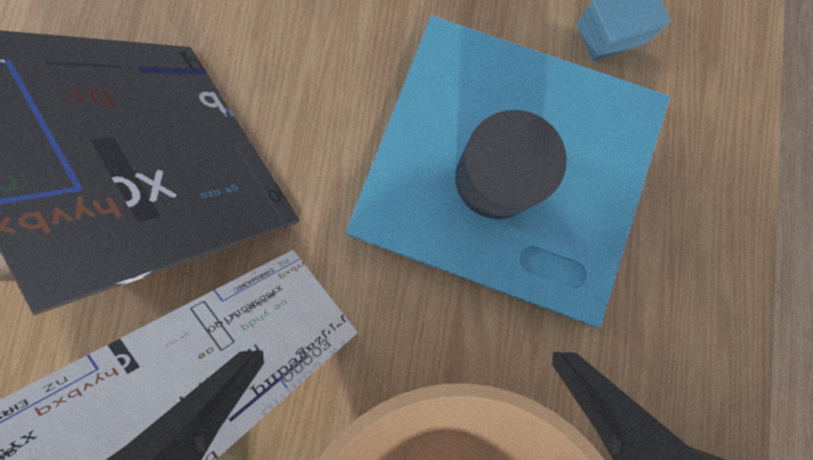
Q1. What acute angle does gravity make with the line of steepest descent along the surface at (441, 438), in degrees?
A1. About 89 deg.

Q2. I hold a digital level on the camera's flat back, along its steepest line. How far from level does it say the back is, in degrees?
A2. About 7 deg.

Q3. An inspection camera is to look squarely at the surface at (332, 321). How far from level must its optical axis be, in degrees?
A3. About 45 deg.

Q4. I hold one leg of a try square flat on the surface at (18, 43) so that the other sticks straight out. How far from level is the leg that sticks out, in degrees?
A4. About 45 deg.

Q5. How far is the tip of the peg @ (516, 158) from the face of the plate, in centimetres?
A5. About 3 centimeters.

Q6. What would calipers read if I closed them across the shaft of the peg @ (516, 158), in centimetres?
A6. About 4 centimeters.

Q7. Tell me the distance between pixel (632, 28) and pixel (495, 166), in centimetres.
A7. About 12 centimeters.

